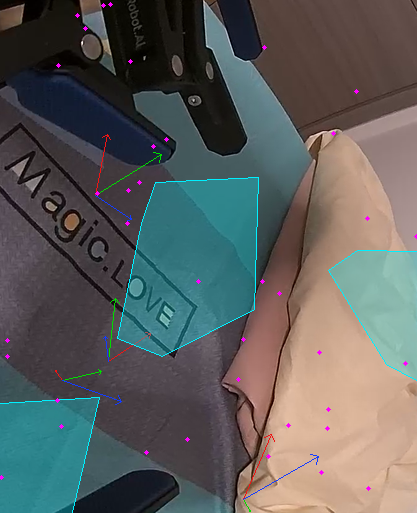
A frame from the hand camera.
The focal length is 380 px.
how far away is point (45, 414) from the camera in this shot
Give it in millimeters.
150 millimetres.
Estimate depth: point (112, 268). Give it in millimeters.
202 millimetres.
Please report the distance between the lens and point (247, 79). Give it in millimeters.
375 millimetres.
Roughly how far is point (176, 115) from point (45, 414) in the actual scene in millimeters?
219 millimetres.
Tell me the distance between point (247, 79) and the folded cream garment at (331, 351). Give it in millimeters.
292 millimetres.
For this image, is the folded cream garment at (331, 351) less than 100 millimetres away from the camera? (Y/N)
N.
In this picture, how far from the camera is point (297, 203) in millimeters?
365 millimetres.
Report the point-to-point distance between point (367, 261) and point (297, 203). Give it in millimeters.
96 millimetres.
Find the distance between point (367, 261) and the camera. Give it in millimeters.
304 millimetres.
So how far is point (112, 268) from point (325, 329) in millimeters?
138 millimetres.
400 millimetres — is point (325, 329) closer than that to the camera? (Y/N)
Y.
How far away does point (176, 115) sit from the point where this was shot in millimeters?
275 millimetres.
